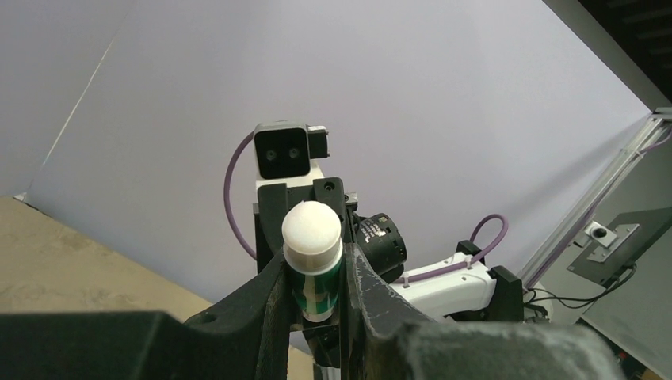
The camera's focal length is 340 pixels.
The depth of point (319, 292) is 11.8 centimetres.
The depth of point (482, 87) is 72.7 centimetres.
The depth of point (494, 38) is 70.3 centimetres.
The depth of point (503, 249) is 83.2 centimetres.
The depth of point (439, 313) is 42.0 centimetres.
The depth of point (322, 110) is 71.1 centimetres.
